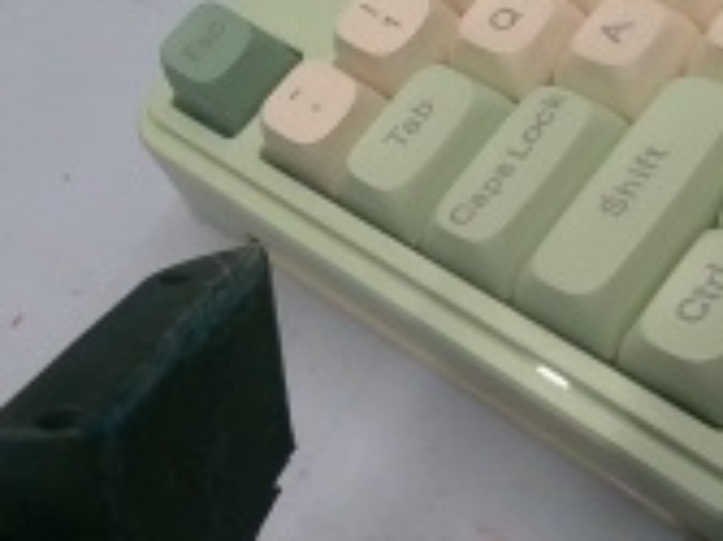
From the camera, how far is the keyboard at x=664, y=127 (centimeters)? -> 12.6 centimeters.
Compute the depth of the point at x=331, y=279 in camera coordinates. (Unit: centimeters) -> 16.2 centimeters.
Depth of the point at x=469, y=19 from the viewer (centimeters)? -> 15.4 centimeters.
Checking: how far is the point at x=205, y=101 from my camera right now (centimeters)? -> 17.4 centimeters.
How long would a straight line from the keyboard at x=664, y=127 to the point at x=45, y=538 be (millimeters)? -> 91 millimeters.
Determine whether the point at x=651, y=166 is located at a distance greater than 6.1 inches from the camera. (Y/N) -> N.
